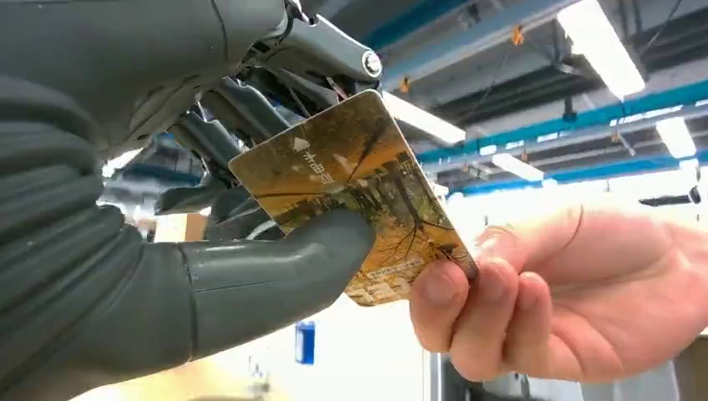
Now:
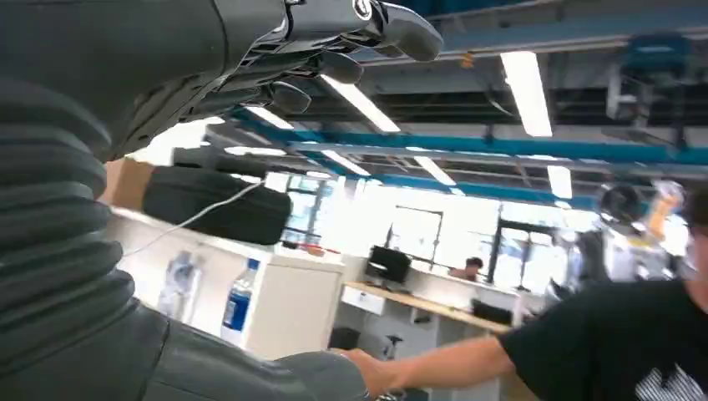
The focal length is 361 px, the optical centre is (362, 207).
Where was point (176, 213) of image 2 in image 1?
hidden
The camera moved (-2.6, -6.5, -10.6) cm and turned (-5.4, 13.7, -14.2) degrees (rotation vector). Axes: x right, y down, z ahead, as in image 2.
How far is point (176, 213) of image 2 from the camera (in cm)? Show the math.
Same point in image 1: hidden, so can't triangulate
Estimated depth ≈ 64.9 cm
